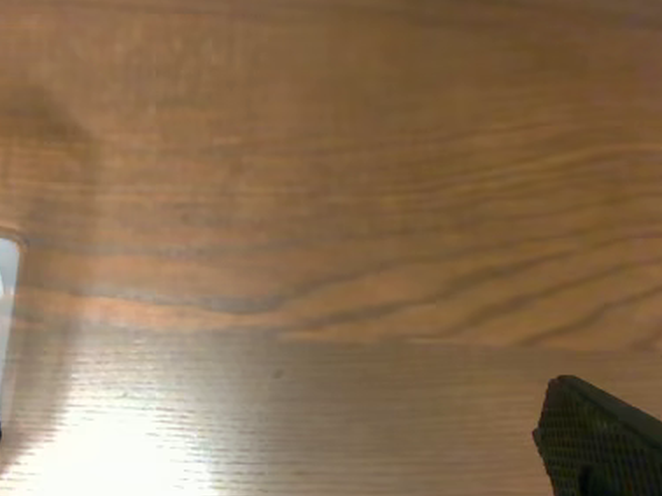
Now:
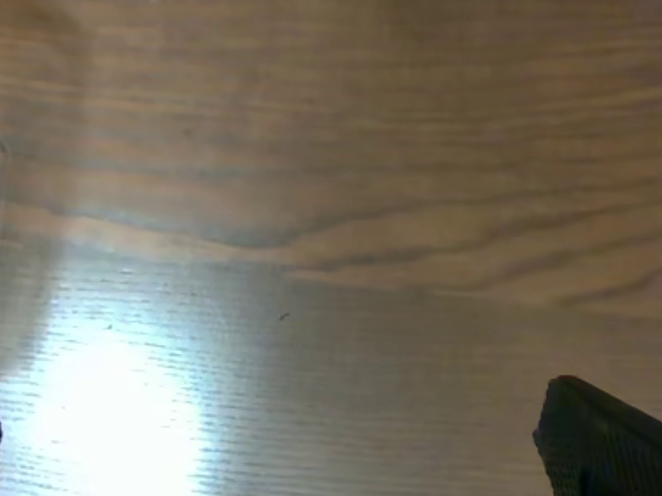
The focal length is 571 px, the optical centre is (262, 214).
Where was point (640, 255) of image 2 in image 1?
[584, 294]
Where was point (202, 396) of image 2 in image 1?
[210, 455]
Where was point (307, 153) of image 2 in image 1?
[289, 228]
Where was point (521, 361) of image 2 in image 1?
[495, 399]
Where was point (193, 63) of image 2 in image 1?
[187, 160]
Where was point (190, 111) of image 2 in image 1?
[186, 199]
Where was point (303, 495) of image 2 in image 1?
out of view
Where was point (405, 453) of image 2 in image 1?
[401, 495]
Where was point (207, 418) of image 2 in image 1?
[216, 475]
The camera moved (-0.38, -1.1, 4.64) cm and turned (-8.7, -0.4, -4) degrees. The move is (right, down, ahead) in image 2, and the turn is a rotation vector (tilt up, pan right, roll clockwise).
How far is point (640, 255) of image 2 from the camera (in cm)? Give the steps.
Match in image 1: (584, 294)
Lens distortion: small
Corrected for the turn = (584, 294) rotated by (8.7, 0.4, 4) degrees = (582, 229)
Parallax in x = 582 - 640 = -58 px
Pixels from centre = 582 - 262 = 320 px
Depth = (focal length * move right - pixels from centre * move ahead) / parallax = (571 * (-0.38) - 320 * 4.64) / (-58) = (-216.98 - 1484.8) / (-58) = -1701.78 / (-58) = 29.3 cm
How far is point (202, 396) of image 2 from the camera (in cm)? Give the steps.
Match in image 1: (210, 455)
Lens distortion: small
Corrected for the turn = (210, 455) rotated by (8.7, 0.4, 4) degrees = (204, 354)
Parallax in y = 354 - 396 = -42 px
Pixels from centre = 354 - 214 = 140 px
Depth = (focal length * move down - pixels from centre * move ahead) / parallax = (571 * (-1.1) - 140 * 4.64) / (-42) = (-628.1 - 649.6) / (-42) = -1277.7 / (-42) = 30.4 cm
